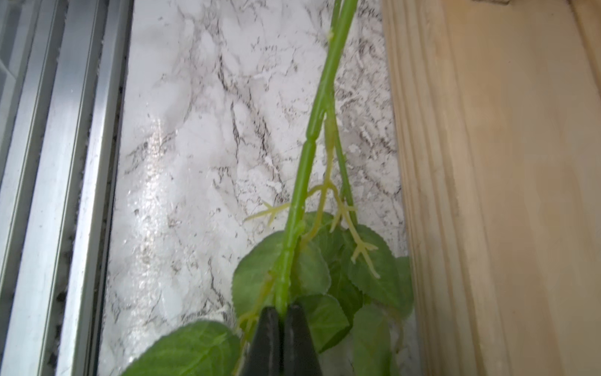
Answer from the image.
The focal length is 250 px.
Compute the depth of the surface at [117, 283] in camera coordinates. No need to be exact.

About 0.15 m from the camera.

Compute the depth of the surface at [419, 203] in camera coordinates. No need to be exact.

About 0.19 m from the camera.

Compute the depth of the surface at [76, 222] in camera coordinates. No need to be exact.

About 0.16 m from the camera.

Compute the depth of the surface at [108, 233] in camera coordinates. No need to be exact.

About 0.16 m from the camera.

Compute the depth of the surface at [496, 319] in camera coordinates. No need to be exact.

About 0.15 m from the camera.

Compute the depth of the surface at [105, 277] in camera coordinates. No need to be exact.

About 0.15 m from the camera.

